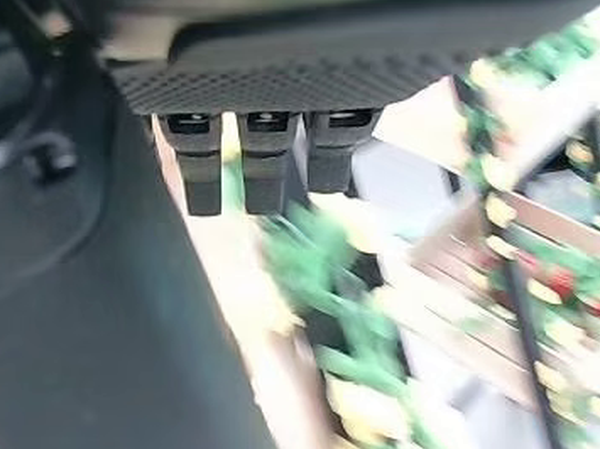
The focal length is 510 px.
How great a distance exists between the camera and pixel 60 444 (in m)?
0.06

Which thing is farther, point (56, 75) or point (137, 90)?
point (137, 90)

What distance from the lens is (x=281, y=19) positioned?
0.180 ft

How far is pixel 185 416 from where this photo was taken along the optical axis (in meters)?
0.07

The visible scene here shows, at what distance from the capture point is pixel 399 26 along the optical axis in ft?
0.19

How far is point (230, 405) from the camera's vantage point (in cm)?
7.7

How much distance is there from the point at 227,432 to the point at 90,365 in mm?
28

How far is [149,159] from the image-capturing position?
2.54 inches

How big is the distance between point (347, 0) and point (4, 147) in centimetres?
3.7

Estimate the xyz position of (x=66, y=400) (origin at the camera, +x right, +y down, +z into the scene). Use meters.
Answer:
(-0.029, 0.022, 0.059)

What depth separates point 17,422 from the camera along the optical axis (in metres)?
0.06

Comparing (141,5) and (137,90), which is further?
(137,90)

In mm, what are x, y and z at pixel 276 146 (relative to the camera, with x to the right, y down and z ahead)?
(-7, -21, 136)

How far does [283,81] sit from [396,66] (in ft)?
0.05

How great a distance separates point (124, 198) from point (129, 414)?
0.03 metres

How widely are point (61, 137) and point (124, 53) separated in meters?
0.01

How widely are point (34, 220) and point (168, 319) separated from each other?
2.2 cm

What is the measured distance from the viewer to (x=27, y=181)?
0.05 meters

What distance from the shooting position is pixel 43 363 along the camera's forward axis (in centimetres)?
5.5

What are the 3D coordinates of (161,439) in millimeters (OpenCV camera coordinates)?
(-19, 30, 68)
